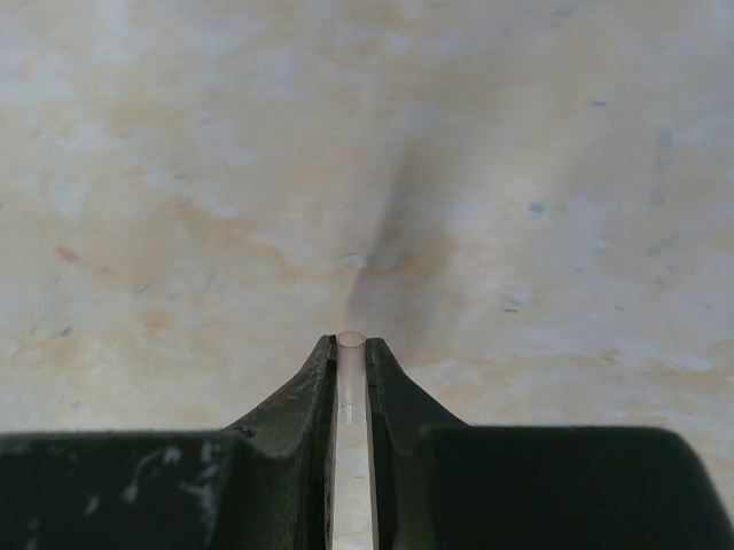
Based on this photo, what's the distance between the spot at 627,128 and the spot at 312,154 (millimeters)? It's about 100 millimeters.
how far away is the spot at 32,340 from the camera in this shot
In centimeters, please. The depth is 19.0 centimeters.
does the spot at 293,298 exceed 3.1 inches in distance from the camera Yes.
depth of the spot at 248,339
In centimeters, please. 17.9 centimeters or so.
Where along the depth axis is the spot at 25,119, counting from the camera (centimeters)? That's 15.4 centimeters.
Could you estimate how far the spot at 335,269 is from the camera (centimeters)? It's 16.4 centimeters away.
